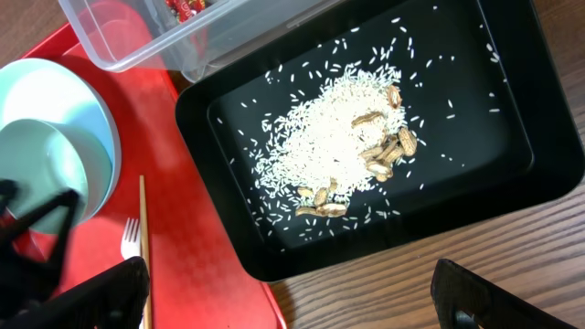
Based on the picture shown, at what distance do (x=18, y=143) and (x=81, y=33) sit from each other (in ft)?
0.643

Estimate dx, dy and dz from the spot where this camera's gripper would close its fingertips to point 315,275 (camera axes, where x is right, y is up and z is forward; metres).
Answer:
(0.027, -0.078, 0.203)

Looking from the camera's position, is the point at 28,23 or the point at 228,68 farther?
the point at 28,23

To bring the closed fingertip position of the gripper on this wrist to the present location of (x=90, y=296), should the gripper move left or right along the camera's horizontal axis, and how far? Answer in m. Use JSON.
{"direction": "left", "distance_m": 0.046}

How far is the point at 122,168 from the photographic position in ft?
1.063

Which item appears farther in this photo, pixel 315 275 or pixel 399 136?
pixel 315 275

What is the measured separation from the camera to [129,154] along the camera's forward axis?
1.046ft

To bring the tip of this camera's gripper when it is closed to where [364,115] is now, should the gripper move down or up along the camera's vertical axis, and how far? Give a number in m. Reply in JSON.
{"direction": "up", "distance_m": 0.075}

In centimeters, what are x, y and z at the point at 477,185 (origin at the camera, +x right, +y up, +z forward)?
(15.8, -1.8, 24.8)

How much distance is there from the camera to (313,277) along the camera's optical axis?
0.298 meters

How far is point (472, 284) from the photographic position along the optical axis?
75 mm

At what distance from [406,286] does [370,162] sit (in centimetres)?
12.6

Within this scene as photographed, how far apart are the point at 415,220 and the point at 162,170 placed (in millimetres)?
254

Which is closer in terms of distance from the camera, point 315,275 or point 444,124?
point 444,124

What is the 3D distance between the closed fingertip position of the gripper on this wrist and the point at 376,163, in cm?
17.8

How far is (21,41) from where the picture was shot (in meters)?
0.329

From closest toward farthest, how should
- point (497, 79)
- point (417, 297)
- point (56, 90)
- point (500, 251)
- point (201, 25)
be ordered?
point (201, 25)
point (497, 79)
point (500, 251)
point (417, 297)
point (56, 90)

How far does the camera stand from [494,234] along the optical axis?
0.830 ft

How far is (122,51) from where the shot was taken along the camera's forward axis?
20.9 cm

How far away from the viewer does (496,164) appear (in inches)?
9.53

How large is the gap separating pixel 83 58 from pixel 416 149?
347 mm

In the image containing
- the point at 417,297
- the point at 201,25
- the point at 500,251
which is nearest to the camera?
the point at 201,25

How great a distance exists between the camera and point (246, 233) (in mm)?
287

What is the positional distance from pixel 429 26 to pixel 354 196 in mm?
154

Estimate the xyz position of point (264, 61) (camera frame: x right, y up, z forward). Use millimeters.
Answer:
(-22, 88, 255)

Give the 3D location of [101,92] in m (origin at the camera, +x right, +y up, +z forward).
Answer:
(-0.200, 0.076, 0.314)

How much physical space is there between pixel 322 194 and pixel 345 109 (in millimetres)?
80
